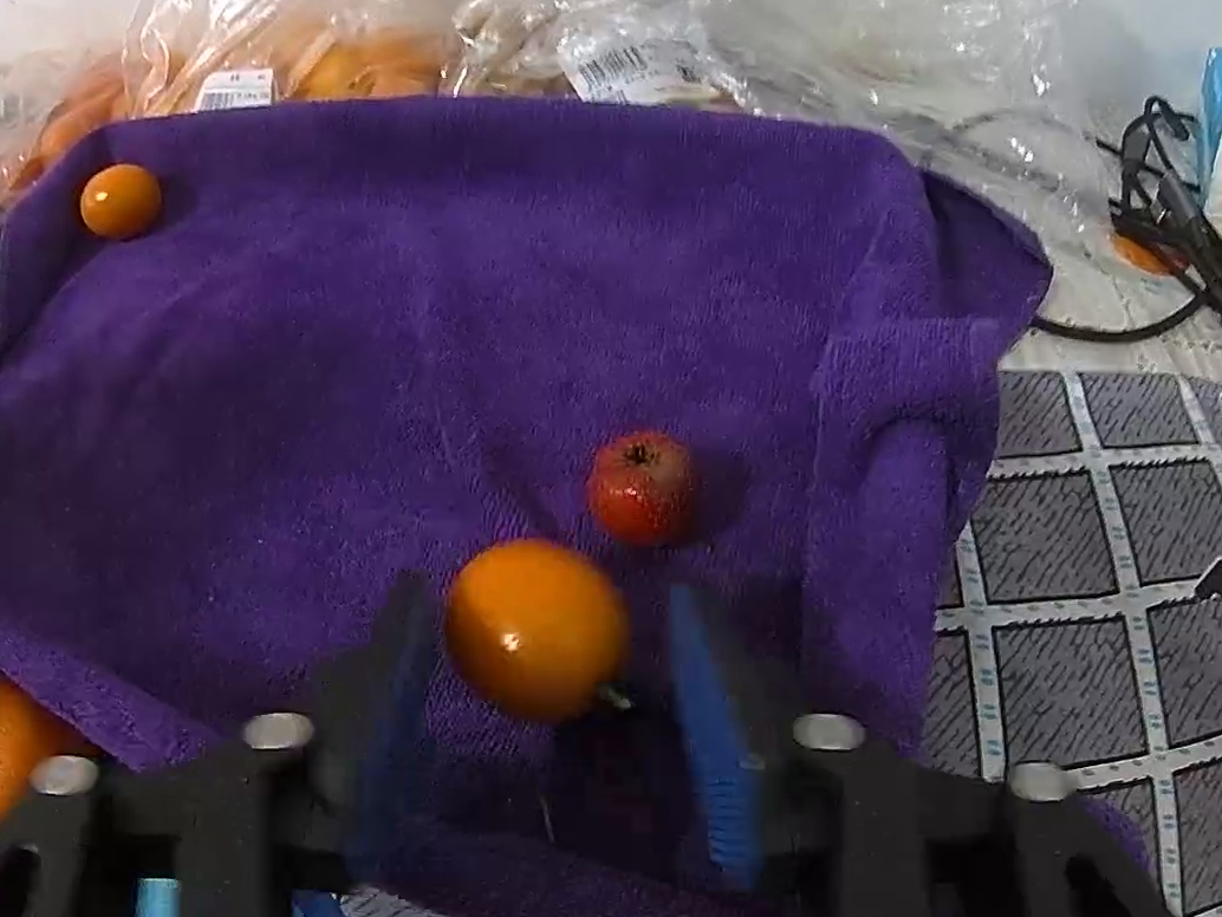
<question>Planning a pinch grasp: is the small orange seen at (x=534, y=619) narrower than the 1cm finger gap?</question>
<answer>no</answer>
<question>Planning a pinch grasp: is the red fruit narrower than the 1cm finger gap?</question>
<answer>no</answer>
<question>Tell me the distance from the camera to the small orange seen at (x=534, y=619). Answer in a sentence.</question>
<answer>I'd estimate 11cm.</answer>
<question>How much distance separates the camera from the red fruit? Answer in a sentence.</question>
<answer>I'd say 14cm.</answer>
